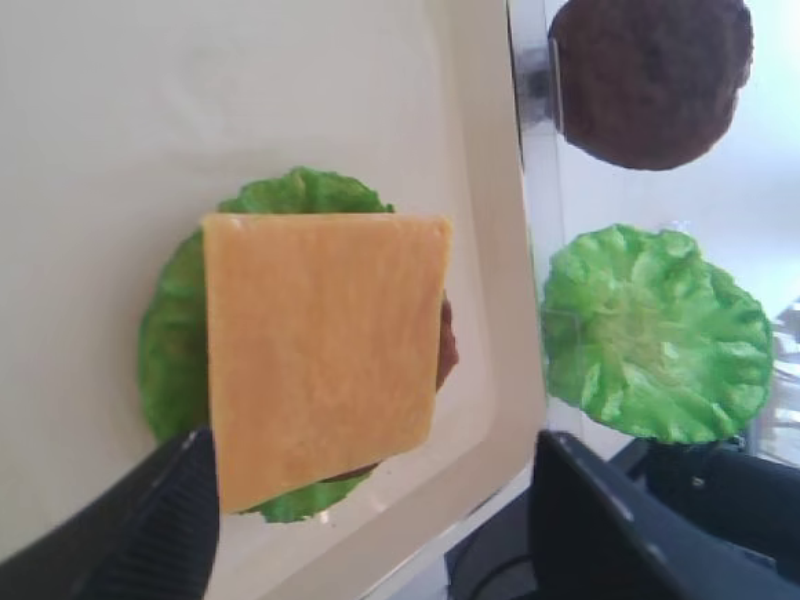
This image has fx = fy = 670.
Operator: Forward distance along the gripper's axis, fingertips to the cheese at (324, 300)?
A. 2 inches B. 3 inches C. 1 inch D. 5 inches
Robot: B
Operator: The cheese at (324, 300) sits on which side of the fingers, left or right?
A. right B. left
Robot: B
